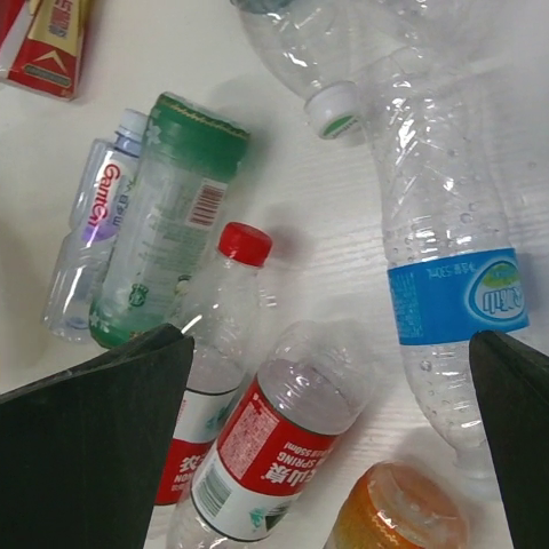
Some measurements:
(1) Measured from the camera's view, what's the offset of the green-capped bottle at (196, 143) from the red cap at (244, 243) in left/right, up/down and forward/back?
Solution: 2.9 centimetres left; 6.1 centimetres up; 0.0 centimetres back
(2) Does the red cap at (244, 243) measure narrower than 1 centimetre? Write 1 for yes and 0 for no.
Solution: 0
